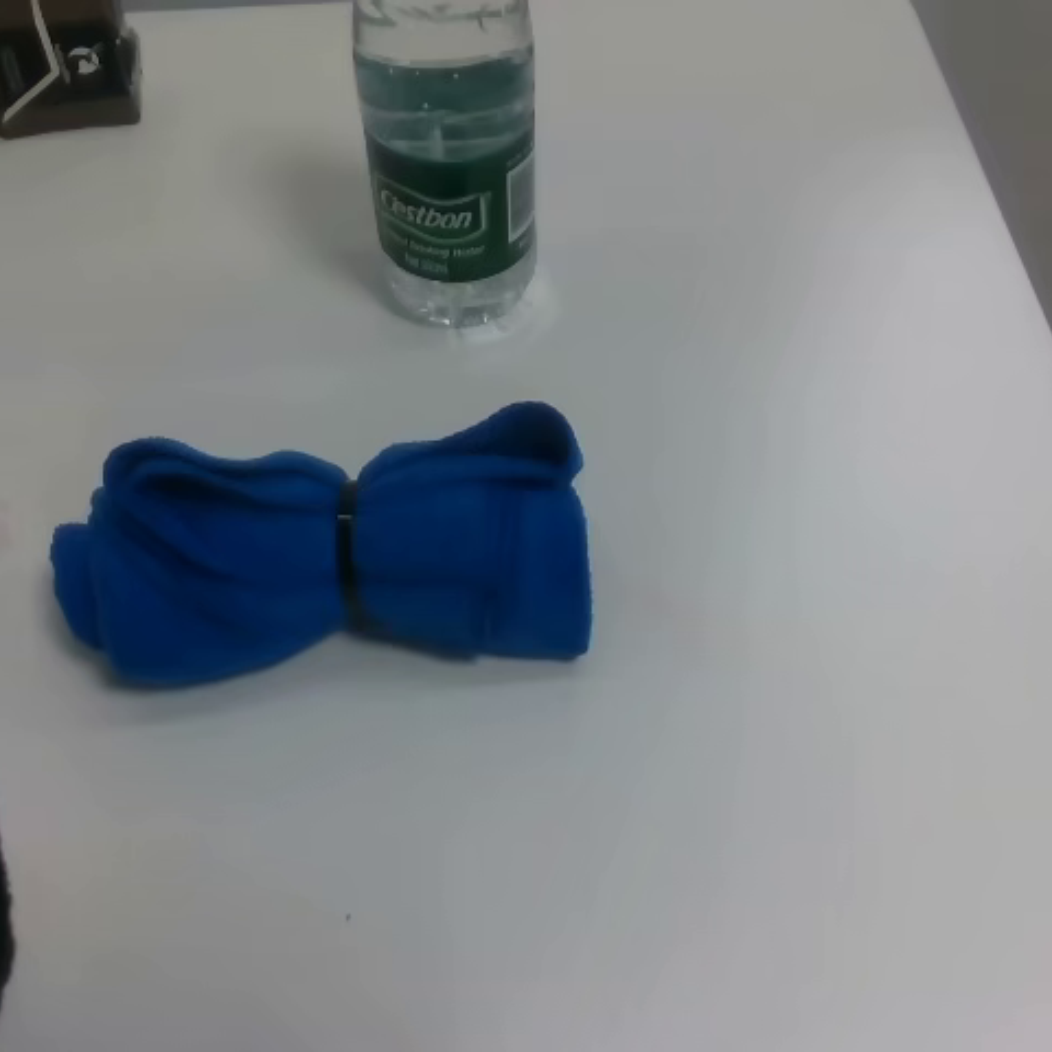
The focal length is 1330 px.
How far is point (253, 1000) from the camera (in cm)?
36.6
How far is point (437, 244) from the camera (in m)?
0.480
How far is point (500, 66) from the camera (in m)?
0.432
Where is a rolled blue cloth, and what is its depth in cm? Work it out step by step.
Location: (336, 566)
Edge pixels: (54, 567), (585, 528)
Apparent size = √((585 − 54)² + (567 − 528)²) = 532 px
Actual size ≈ 16.1 cm
Distance from the camera = focal length × actual size / apparent size = 1330 × 16.1 / 532 = 40.3 cm
